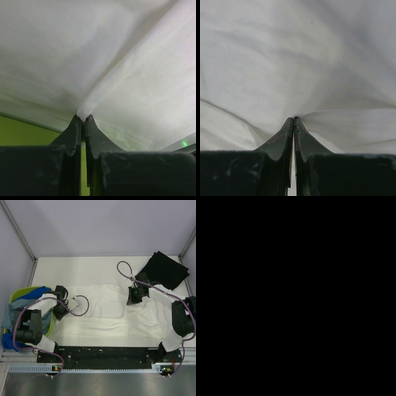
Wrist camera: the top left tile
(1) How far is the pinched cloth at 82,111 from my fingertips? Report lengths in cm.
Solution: 0.7
